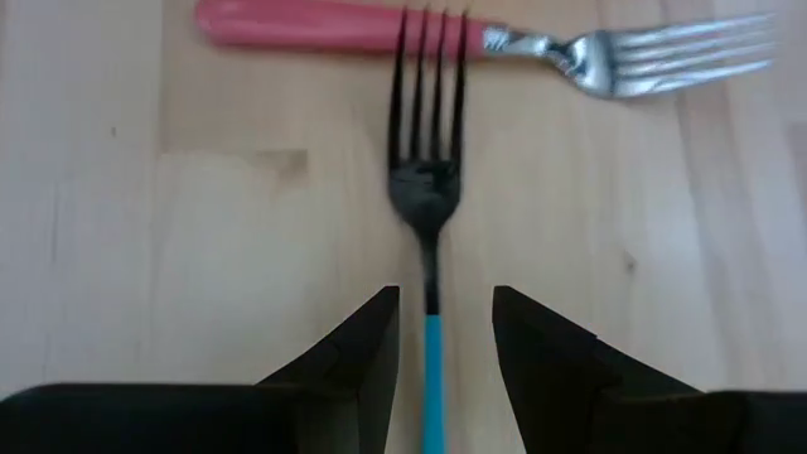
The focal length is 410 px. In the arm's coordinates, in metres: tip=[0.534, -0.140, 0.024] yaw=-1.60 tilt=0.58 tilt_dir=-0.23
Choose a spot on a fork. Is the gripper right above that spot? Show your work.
Fork: pixel (424, 172)
Going straight down, the gripper lands at: (430, 305)
Offset right in the image ≈ -0.002 m
Offset up in the image ≈ 0.043 m
Image right, in the arm's axes = (cos(yaw), sin(yaw)) = (cos(-1.60), sin(-1.60)) = (-0.029, -1.000)
Image up, in the arm's axes = (-sin(yaw), cos(yaw)) = (1.000, -0.029)
Move = offset right × image right + offset up × image up = -0.002 × (-0.029, -1.000) + 0.043 × (1.000, -0.029) = (0.043, 0.001) m
Goal = tip + move = (0.534, -0.140) + (0.043, 0.001) = (0.577, -0.139) m
Length of the move = √(0.043² + 0.001²) = 0.043 m
Lined up (within 0.02 m)? 0.043 ≥ 0.02, so no
